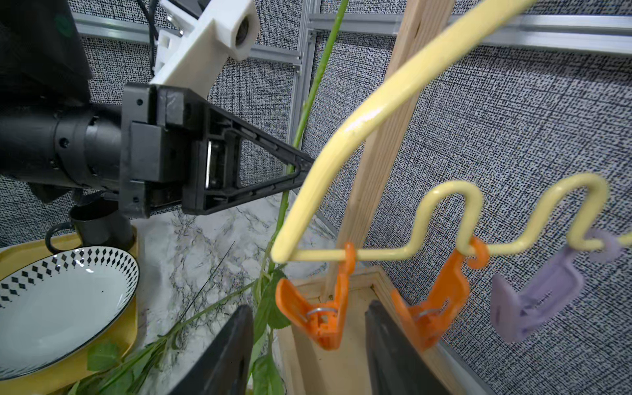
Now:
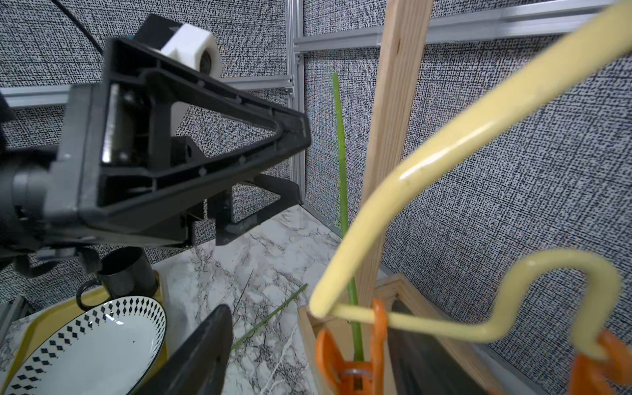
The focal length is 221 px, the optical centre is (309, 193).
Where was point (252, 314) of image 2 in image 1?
[228, 283]
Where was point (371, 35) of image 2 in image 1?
[389, 23]
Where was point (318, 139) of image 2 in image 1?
[318, 124]
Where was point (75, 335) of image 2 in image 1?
[40, 276]
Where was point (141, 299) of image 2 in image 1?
[115, 251]
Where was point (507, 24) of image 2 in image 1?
[525, 33]
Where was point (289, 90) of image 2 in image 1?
[297, 67]
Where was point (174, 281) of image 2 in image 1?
[152, 240]
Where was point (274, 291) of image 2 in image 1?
[253, 265]
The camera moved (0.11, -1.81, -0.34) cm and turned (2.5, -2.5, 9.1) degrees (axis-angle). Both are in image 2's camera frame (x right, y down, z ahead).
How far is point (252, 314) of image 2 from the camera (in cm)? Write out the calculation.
Match in image 1: (228, 283)
Lens distortion: small, but non-square pixels can throw off triangulation
Depth by eye ≈ 47.0 cm
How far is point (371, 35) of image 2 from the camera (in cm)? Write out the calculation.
Match in image 1: (389, 23)
Lens distortion: small, but non-square pixels can throw off triangulation
Depth by eye ≈ 43.4 cm
